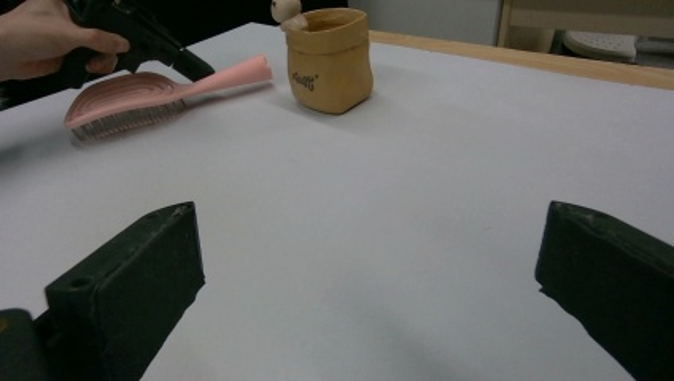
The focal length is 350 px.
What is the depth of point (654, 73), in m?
0.338
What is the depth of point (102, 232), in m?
0.246
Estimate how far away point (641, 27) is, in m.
1.082
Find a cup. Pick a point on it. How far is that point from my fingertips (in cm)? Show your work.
Where the fingertips would meet: pixel (363, 210), depth ≈ 11.2 cm
Cup: pixel (329, 59), depth ≈ 29.4 cm
Ahead = object depth - fingertip depth = 29.4 - 11.2 = 18.2 cm
Right of the fingertips ≈ -1.4 cm
Down from the fingertips ≈ -11.8 cm
Total distance = √(ahead² + right² + down²) = √(18.2² + (-1.4)² + (-11.8)²) = 21.7 cm
